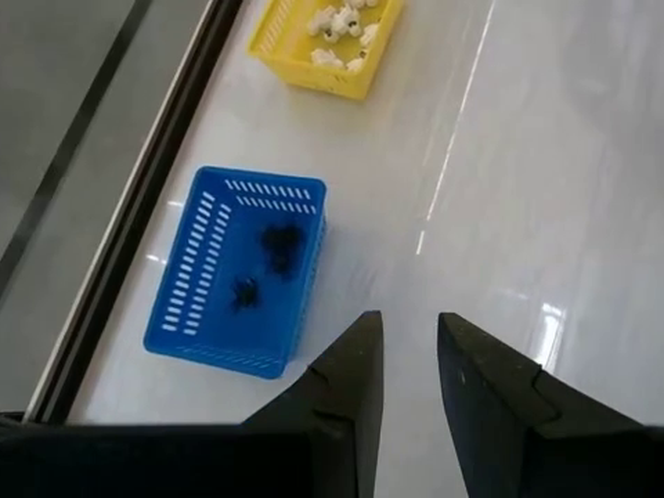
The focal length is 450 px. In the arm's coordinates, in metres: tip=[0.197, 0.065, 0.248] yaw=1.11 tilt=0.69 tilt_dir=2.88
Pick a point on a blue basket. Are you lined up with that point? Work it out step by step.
Blue basket: at (240, 270)
Where the gripper would land if it went straight down: (437, 380)
Offset right in the picture ≈ -0.167 m
Offset up in the picture ≈ 0.094 m
Picture right, in the arm's axes = (cos(yaw), sin(yaw)) = (cos(1.11), sin(1.11)) = (0.445, 0.896)
Picture up, in the arm's axes = (-sin(yaw), cos(yaw)) = (-0.896, 0.445)
Move = offset right * picture right + offset up * picture up = -0.167 * (0.445, 0.896) + 0.094 * (-0.896, 0.445) = (-0.159, -0.108) m
New position = tip + move = (0.197, 0.065) + (-0.159, -0.108) = (0.038, -0.043) m
Length of the move = sqrt((-0.159)^2 + (-0.108)^2) = 0.192 m
Lined up (within 0.02 m)? 0.192 >= 0.02, so no
